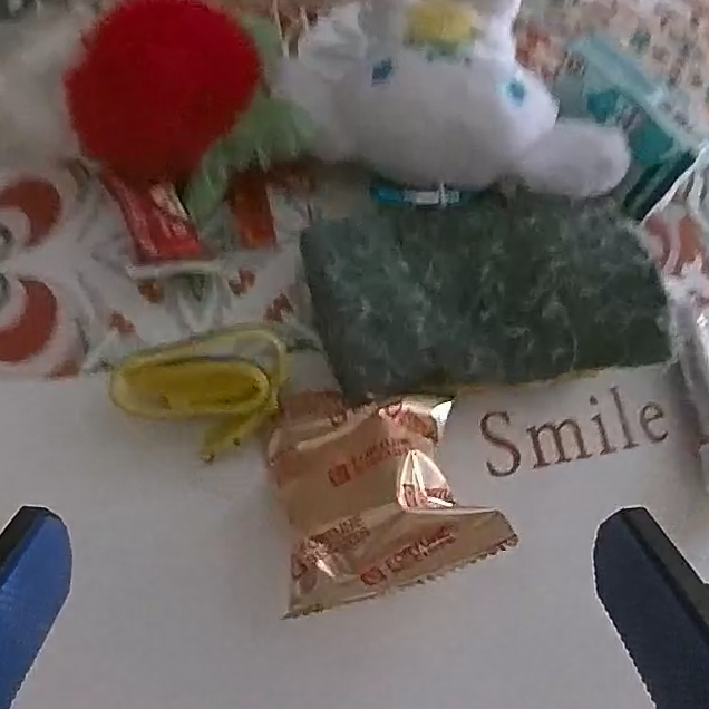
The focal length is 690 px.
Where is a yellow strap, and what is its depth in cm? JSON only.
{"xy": [225, 375], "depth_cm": 22.1}
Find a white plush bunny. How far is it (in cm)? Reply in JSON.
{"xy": [424, 93], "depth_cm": 23.7}
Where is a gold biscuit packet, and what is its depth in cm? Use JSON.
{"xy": [361, 485], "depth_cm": 19.1}
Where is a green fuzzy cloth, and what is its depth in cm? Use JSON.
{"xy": [522, 289], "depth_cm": 23.7}
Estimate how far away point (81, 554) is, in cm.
21.1
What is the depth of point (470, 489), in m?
0.235
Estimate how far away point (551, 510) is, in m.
0.234
